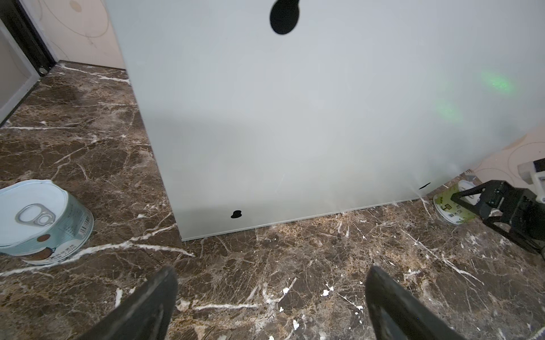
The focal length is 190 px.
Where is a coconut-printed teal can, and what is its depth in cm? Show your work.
Pixel: (46, 222)
Edge pixels: (46, 180), (46, 263)
Apparent size = 263 − 180 = 83 px
Real size ≈ 9.3 cm
Depth = focal length × real size ÷ apparent size = 190 × 9.3 ÷ 83 = 21.3 cm
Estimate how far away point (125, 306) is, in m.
0.068
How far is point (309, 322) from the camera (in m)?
0.264
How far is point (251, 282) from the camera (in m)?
0.274
